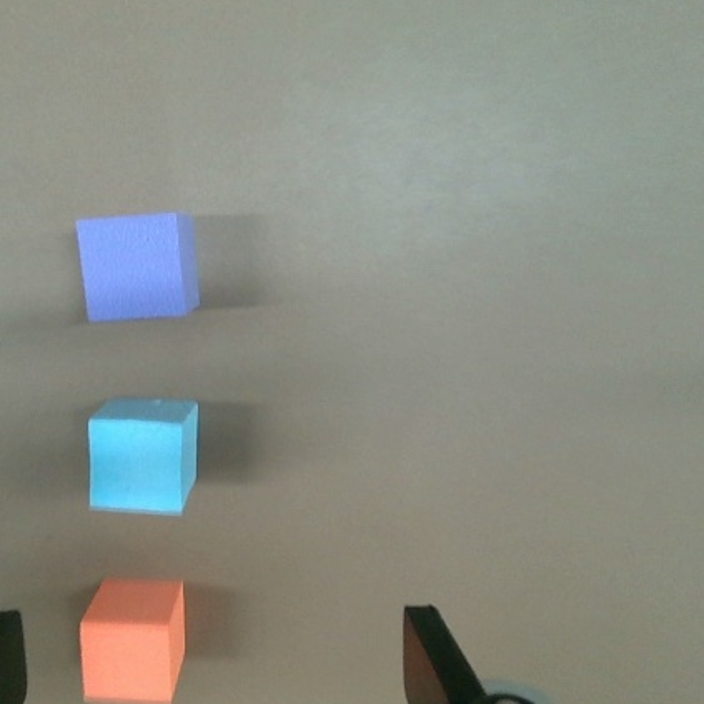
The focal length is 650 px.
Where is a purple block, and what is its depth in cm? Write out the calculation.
Pixel: (137, 257)
Edges: (134, 215), (142, 316)
Apparent size = sqrt((142 - 134)**2 + (316 - 215)**2) = 101 px
True size ~ 5.8 cm
Distance = focal length * true size / apparent size = 650 * 5.8 / 101 = 37.3 cm
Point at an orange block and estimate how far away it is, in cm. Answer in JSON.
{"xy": [132, 629], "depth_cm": 43.6}
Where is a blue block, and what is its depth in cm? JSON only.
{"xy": [143, 438], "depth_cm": 40.0}
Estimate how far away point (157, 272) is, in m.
0.374
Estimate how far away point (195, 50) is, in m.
0.402
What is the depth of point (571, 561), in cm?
46.7
